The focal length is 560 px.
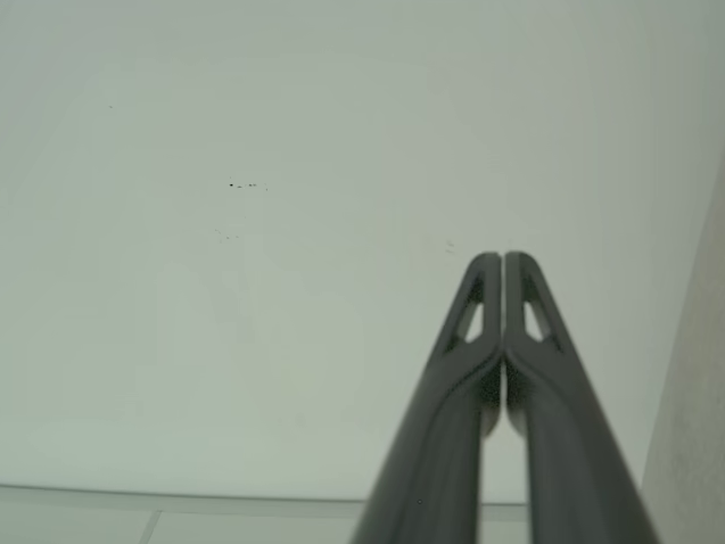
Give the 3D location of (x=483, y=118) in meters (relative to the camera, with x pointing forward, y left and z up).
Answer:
(0.593, -0.131, 0.170)

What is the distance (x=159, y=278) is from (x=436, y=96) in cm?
50.1

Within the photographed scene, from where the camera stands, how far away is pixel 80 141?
2.480ft

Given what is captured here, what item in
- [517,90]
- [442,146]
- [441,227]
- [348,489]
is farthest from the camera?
[348,489]

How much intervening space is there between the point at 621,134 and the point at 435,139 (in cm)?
21.0

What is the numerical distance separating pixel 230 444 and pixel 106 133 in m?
0.62

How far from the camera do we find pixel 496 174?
24.82 inches

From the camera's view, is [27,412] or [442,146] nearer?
[442,146]

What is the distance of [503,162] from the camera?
0.62 m

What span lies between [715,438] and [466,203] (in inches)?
15.68

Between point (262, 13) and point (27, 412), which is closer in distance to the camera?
point (262, 13)

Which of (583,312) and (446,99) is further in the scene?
(583,312)

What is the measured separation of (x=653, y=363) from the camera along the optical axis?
0.76 meters

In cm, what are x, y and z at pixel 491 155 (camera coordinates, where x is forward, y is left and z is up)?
(61.7, -14.5, 13.5)

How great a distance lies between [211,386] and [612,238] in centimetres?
70.5

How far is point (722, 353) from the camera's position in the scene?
0.33 metres

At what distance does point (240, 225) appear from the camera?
2.557 feet

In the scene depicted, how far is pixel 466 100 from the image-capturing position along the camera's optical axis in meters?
0.58

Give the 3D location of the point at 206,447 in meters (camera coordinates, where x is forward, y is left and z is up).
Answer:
(1.144, 0.281, -0.325)

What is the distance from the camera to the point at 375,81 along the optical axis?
60.2 centimetres

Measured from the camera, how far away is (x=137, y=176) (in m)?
0.77

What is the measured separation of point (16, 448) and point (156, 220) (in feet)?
2.31

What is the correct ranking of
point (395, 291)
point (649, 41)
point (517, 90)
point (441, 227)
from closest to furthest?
point (649, 41) < point (517, 90) < point (441, 227) < point (395, 291)
